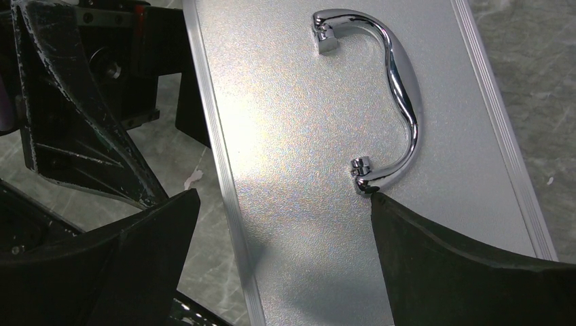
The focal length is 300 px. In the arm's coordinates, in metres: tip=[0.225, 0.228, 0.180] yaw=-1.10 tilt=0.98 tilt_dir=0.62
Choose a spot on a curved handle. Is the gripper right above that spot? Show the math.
Curved handle: at (339, 23)
Going straight down, the gripper lands at: (287, 198)
Gap right in the picture ≈ 0.029 m
Gap up in the picture ≈ 0.096 m
Picture right, in the arm's axes = (cos(yaw), sin(yaw)) = (cos(-1.10), sin(-1.10)) = (0.454, -0.891)
Picture up, in the arm's axes = (-sin(yaw), cos(yaw)) = (0.891, 0.454)
Move = gap right × picture right + gap up × picture up = 0.029 × (0.454, -0.891) + 0.096 × (0.891, 0.454) = (0.099, 0.018) m
Target = tip + move = (0.225, 0.228) + (0.099, 0.018) = (0.324, 0.246) m
Distance to move = √(0.099² + 0.018²) = 0.101 m
Lined up (within 0.02 m)? 0.101 ≥ 0.02, so no
